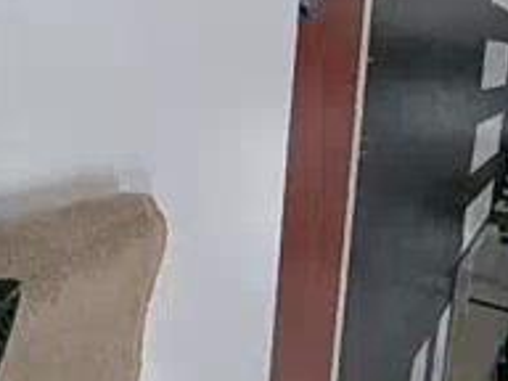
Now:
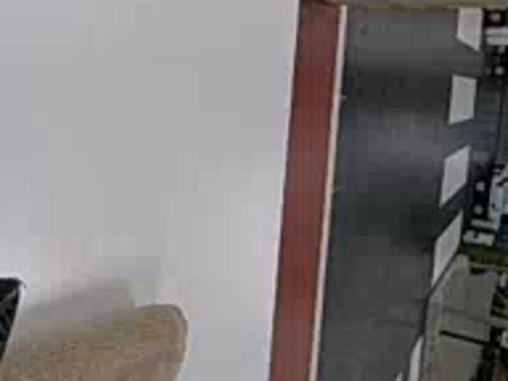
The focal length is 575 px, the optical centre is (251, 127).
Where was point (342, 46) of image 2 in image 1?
[369, 7]
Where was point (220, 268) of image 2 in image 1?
[214, 198]
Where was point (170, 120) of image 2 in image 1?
[147, 20]
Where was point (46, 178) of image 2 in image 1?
out of view
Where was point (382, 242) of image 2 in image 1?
[409, 208]
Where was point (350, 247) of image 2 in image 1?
[376, 213]
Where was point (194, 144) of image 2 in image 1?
[178, 53]
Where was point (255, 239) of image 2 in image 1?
[255, 170]
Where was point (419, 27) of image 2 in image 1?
out of view
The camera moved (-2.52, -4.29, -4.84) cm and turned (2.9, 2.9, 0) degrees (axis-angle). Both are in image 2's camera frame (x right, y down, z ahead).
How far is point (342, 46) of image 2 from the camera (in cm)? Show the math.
Same point in image 1: (369, 7)
Lens distortion: small
Corrected for the turn = (369, 7) rotated by (-2.9, -2.9, 0) degrees = (338, 38)
Parallax in y = 38 - 46 = -8 px, too small to triangulate
Depth: about 317.2 cm
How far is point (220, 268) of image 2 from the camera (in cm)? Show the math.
Same point in image 1: (214, 198)
Lens distortion: small
Corrected for the turn = (214, 198) rotated by (-2.9, -2.9, 0) degrees = (184, 228)
Parallax in y = 228 - 268 = -40 px
Pixels from centre = 228 - 127 = 101 px
Depth = (focal length * move down - pixels from centre * move ahead) / parallax = (575 * (-4.29) - 101 * (-4.84)) / (-40) = (-2466.75 - (-488.84)) / (-40) = -1977.91 / (-40) = 49.4 cm
